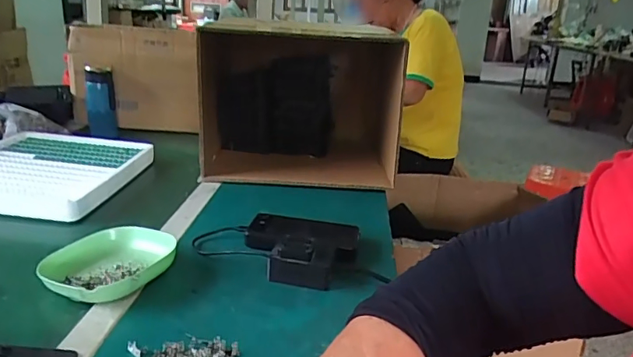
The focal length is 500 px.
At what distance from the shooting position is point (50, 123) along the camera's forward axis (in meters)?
1.048

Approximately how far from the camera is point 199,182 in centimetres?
90.5

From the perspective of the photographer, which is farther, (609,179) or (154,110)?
(154,110)

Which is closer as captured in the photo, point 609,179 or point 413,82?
point 609,179

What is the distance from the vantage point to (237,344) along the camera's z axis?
19.33 inches

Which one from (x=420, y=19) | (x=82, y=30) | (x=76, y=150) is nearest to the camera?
(x=76, y=150)

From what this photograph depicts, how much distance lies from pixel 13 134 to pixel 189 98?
37.5cm

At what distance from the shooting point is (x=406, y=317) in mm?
297

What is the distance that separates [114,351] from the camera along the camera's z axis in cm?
47.5

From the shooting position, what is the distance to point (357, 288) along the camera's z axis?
0.610 meters

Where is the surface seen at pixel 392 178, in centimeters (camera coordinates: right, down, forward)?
(14.2, 0.1, 93.7)

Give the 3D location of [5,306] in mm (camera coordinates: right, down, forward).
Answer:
(-336, 139, 528)

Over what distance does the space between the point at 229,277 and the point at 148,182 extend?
0.447m

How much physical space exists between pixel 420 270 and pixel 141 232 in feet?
1.393

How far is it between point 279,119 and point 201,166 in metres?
0.265

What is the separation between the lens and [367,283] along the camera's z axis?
24.50 inches

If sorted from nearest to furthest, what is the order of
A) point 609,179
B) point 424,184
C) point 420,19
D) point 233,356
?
point 609,179, point 233,356, point 424,184, point 420,19

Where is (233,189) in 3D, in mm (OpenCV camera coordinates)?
(-152, 19, 903)

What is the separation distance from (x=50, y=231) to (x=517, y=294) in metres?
0.643

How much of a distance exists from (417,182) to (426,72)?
35.9 centimetres

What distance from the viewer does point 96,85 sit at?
42.07 inches

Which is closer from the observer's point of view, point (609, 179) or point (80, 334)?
point (609, 179)

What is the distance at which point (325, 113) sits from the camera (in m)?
1.114
